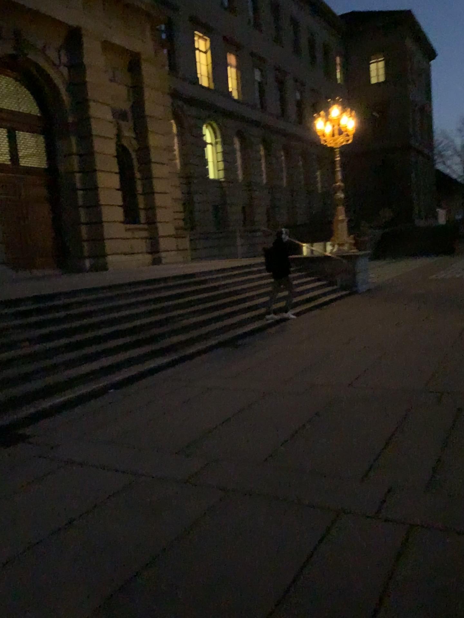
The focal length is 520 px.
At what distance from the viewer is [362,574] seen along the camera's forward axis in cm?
240

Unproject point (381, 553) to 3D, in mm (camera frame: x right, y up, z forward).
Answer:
(746, -1240, 2547)

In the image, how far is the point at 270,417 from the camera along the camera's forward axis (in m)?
4.68

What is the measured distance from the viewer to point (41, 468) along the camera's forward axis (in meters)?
3.99

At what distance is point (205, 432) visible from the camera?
445cm

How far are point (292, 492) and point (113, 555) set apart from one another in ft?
3.74

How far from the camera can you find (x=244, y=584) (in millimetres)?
2404

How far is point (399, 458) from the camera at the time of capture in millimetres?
3598

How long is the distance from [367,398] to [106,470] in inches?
99.3

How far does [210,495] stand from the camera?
3.31 m

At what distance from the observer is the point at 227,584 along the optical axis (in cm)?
241

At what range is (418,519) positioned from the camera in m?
2.82

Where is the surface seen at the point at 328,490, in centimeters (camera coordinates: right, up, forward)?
(61, -118, 323)

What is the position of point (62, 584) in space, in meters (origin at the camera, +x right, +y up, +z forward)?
(-0.82, -1.38, 2.52)
